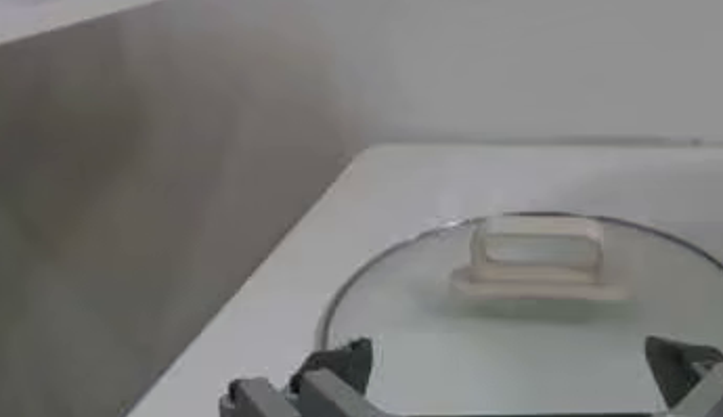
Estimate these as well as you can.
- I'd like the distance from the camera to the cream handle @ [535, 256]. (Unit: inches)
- ~17.4 in
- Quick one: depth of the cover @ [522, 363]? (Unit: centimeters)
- ~40.5 cm
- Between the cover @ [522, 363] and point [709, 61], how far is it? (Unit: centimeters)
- ~41.5 cm
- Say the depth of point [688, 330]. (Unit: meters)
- ~0.408 m
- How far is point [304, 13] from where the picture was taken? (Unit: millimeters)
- ~764 mm
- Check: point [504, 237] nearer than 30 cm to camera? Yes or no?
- No
